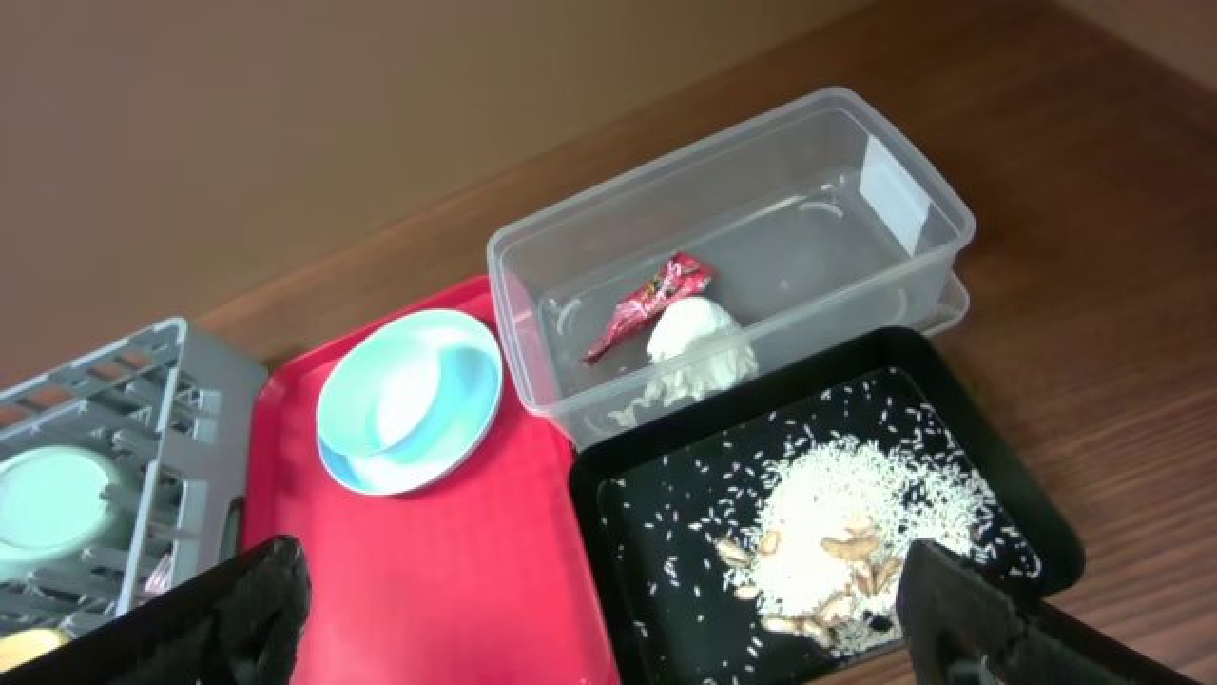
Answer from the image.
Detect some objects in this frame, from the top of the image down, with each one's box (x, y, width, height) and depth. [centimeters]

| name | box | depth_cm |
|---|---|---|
| clear plastic bin | [489, 88, 487, 361] | 53.4 |
| red candy wrapper | [582, 251, 133, 112] | 53.4 |
| red placemat | [245, 276, 371, 409] | 46.1 |
| white crumpled plastic bag | [608, 297, 151, 131] | 47.5 |
| light blue plate | [318, 310, 186, 185] | 54.2 |
| white bowl | [318, 316, 123, 141] | 58.2 |
| gray dish rack | [0, 318, 266, 318] | 51.9 |
| black tray | [569, 327, 515, 358] | 40.8 |
| white rice pile | [726, 436, 270, 219] | 41.8 |
| white bowl | [0, 445, 133, 135] | 50.3 |

